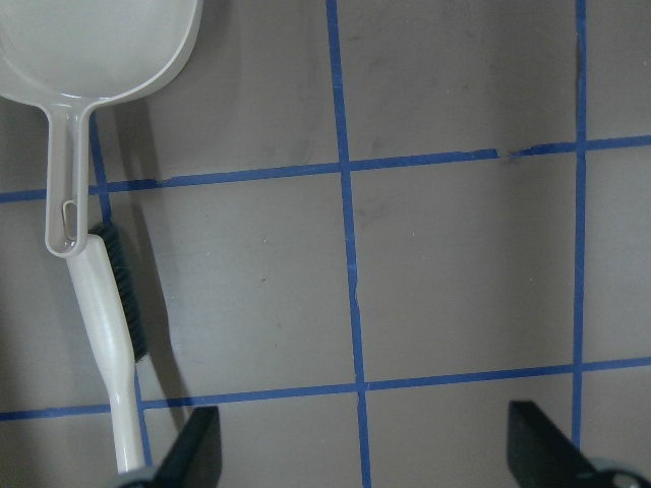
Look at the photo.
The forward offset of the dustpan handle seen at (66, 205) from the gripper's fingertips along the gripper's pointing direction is 25.0 centimetres.
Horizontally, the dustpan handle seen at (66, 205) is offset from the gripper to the left.
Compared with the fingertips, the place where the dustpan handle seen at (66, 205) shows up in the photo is higher.
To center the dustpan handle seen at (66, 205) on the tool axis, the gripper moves 23.8 centimetres to the left and 6.6 centimetres up.
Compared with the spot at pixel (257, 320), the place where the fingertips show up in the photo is lower.
